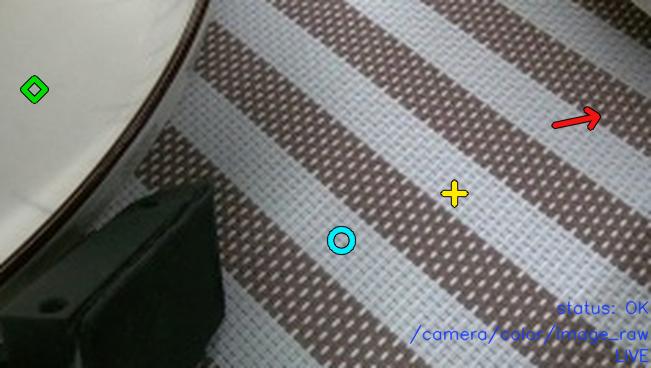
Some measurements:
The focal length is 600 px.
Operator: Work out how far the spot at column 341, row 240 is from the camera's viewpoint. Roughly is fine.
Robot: Approximately 0.10 m.
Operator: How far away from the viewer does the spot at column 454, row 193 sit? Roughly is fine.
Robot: It's about 0.11 m away.
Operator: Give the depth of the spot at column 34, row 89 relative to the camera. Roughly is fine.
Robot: The depth is 0.12 m.
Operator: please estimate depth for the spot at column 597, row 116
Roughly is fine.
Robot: Maybe 0.11 m.
